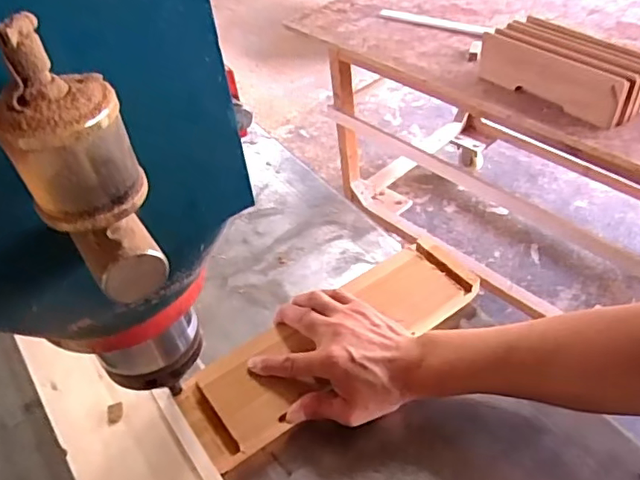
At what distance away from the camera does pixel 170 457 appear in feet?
1.55

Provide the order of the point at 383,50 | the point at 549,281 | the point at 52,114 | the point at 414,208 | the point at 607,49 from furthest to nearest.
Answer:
1. the point at 414,208
2. the point at 549,281
3. the point at 383,50
4. the point at 607,49
5. the point at 52,114

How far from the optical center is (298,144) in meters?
2.64

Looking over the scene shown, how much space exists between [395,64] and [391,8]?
0.33 meters

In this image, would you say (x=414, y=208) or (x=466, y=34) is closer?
(x=466, y=34)

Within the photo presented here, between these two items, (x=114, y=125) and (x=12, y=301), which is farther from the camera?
(x=12, y=301)

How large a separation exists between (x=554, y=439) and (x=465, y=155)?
1.82 meters

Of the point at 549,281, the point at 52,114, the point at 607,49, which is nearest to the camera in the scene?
the point at 52,114

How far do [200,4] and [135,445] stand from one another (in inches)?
14.98

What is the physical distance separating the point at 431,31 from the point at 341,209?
34.80 inches

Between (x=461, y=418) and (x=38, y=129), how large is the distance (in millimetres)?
431

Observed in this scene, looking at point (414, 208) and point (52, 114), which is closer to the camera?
point (52, 114)

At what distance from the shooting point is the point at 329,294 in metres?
0.55

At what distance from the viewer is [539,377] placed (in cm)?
43.0

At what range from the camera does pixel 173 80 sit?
0.27 m

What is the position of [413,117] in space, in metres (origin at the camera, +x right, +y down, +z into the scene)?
(0.471, -0.607, 2.732)

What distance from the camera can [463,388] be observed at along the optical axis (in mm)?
461

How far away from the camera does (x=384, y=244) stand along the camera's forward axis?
68.4 cm

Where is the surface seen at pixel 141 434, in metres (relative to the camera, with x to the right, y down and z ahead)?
(-0.152, 0.168, 0.491)

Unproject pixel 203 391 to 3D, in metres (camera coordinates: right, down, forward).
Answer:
(-0.105, 0.139, 0.516)

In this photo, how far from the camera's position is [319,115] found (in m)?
2.76

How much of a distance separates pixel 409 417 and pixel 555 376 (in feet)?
0.46

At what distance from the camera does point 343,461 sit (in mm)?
486
